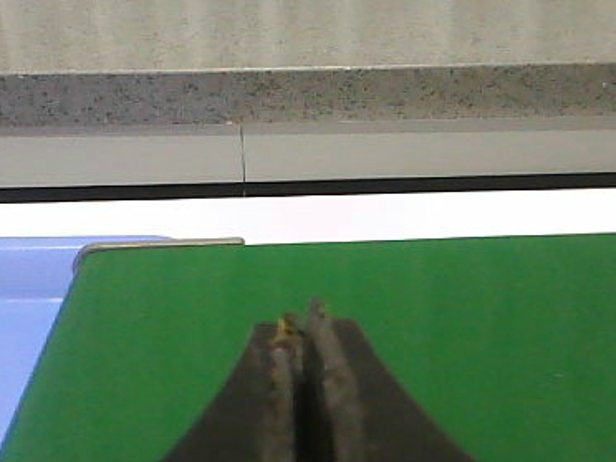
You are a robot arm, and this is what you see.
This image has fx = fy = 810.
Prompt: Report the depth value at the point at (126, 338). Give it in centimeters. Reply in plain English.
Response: In this image, the depth of the point at (126, 338) is roughly 31.9 centimeters.

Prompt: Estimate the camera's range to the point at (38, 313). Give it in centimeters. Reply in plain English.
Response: The point at (38, 313) is at a depth of 44.6 centimeters.

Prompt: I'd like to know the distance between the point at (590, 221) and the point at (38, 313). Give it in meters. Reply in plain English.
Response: A straight line from the point at (590, 221) to the point at (38, 313) would be 0.348 meters long.

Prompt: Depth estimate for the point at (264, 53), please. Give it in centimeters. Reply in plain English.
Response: The point at (264, 53) is at a depth of 56.3 centimeters.

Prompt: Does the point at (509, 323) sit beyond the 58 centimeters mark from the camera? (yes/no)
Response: No.

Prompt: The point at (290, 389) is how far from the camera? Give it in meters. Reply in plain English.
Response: The point at (290, 389) has a depth from the camera of 0.100 meters.

